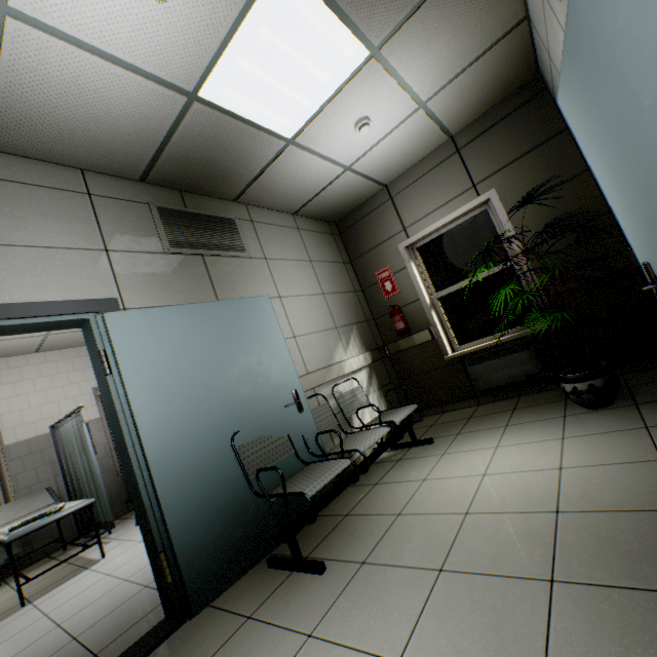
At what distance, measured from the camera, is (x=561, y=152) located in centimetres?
351

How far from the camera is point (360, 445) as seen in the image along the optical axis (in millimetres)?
2744

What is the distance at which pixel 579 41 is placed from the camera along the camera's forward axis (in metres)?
1.21

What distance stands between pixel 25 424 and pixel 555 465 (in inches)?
292

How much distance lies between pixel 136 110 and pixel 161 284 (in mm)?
1241

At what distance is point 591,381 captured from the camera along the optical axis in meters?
2.77

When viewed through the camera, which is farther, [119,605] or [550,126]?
[550,126]

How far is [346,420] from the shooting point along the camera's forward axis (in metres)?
3.50

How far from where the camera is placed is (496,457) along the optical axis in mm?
2666

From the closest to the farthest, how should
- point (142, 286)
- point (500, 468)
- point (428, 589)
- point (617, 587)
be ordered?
point (617, 587) → point (428, 589) → point (500, 468) → point (142, 286)

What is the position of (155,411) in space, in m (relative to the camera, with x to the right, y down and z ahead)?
(-1.19, 0.57, 2.26)

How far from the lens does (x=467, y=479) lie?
8.13 feet

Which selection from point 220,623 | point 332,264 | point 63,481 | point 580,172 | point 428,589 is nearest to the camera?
point 428,589

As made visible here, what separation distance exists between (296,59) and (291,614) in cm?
351

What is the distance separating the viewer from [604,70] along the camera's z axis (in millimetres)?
1133

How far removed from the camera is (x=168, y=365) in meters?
2.42

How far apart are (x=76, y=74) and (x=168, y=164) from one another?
3.04 feet

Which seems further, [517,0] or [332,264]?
[332,264]

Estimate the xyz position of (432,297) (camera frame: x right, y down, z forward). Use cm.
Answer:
(147, -44, 465)

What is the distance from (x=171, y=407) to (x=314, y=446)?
52.3 inches

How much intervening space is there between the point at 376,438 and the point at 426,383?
2159 mm

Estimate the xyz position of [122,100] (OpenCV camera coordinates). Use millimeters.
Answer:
(-1366, -1516, 2180)

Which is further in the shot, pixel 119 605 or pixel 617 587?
pixel 119 605
